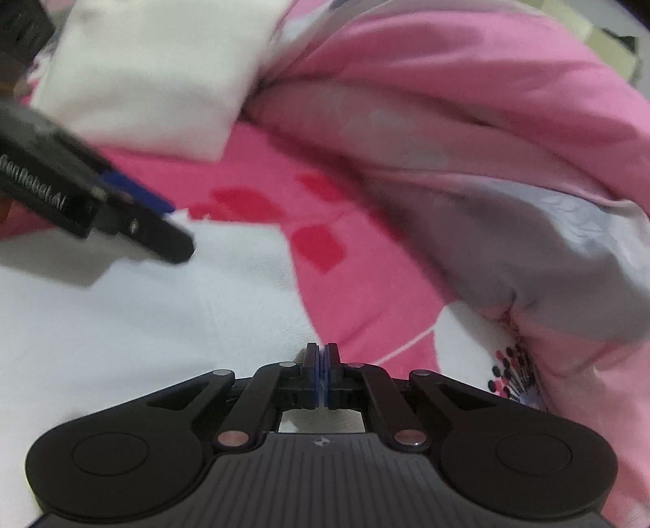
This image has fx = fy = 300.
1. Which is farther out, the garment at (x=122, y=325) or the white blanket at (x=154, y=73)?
The white blanket, it's more distant.
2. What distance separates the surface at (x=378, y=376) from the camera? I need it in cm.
I'd say 9.2 cm.
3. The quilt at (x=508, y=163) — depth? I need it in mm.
It's roughly 188 mm from the lens.
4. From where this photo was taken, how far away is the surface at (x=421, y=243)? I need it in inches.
The depth is 10.8 in.
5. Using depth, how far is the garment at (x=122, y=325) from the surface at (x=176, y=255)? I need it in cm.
Approximately 4.5 cm.
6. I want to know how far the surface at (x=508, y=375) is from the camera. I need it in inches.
The surface at (x=508, y=375) sits about 8.2 in away.
